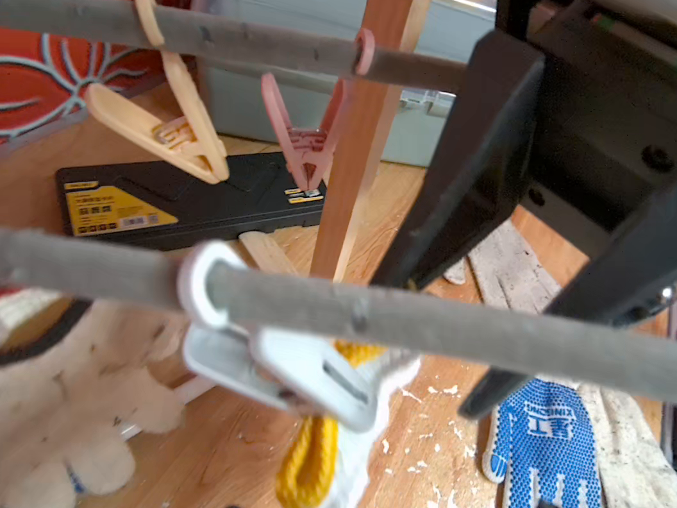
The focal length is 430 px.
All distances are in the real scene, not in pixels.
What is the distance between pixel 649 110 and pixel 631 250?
0.033 metres

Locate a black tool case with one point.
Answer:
(190, 202)

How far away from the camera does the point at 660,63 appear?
101mm

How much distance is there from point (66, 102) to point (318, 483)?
531 millimetres

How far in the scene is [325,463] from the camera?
11.1 cm

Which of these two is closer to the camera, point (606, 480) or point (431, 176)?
point (431, 176)

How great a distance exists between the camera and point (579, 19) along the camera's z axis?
0.113 metres

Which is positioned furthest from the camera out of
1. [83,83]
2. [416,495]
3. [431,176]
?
[83,83]

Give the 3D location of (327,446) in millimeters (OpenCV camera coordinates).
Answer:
(-2, 48, 112)

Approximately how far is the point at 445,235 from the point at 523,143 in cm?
3.6

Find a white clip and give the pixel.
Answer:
[296,375]

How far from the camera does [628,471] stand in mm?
396

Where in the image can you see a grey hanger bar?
(429,325)

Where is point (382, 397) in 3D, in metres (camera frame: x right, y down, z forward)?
(0.014, 0.042, 0.131)

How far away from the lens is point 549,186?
145mm

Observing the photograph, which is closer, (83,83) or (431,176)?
(431,176)

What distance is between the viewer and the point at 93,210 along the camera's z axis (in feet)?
1.329

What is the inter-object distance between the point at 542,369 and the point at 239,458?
1.038 ft

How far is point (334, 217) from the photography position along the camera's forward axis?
0.296 meters

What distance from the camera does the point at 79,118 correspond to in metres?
0.510
